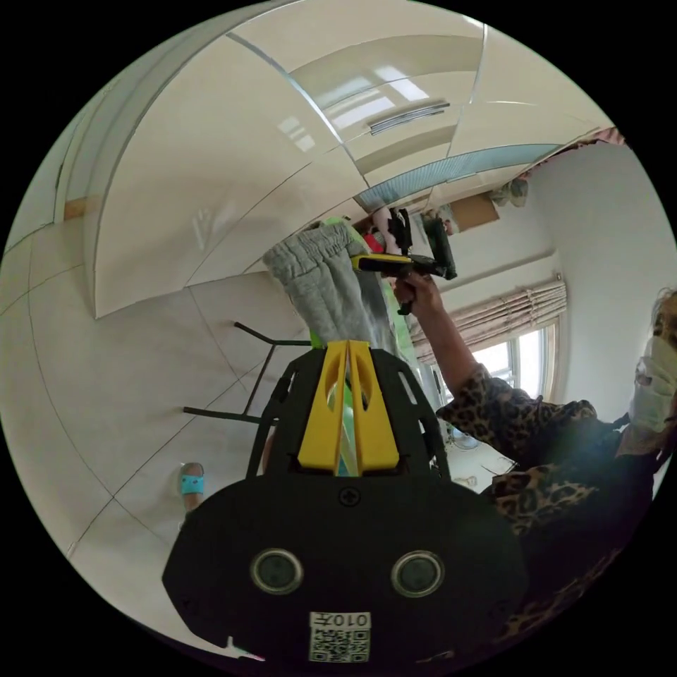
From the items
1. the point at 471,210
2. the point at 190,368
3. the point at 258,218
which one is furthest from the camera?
the point at 471,210

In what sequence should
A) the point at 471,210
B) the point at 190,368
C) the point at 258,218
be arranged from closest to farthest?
the point at 258,218 → the point at 190,368 → the point at 471,210

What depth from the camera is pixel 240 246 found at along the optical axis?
0.977 m

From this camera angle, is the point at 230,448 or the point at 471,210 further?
the point at 471,210

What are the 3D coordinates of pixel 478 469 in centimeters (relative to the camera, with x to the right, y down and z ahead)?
(257.8, 229.9, 277.6)

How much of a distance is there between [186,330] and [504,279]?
12.252ft

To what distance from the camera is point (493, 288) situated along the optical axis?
232.5cm

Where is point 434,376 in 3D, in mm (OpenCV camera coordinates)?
(1578, 495, 3156)

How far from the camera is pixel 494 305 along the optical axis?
7.562 feet

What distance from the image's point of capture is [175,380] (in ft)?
3.146

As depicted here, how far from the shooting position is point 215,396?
1.177 metres

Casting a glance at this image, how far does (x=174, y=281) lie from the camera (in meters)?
0.868

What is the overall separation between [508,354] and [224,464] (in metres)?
4.371

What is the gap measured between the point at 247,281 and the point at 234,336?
57.5 cm

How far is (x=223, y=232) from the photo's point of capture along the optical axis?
0.710 metres

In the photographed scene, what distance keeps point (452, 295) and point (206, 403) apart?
124.42 inches

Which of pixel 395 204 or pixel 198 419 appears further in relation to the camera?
pixel 395 204

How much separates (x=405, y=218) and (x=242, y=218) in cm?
138.8

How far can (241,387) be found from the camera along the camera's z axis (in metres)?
1.374

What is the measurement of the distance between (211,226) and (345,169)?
61.6cm

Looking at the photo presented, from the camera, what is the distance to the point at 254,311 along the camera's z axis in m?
1.672

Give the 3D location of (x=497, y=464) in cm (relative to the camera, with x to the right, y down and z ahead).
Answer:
(292.3, 219.4, 262.4)
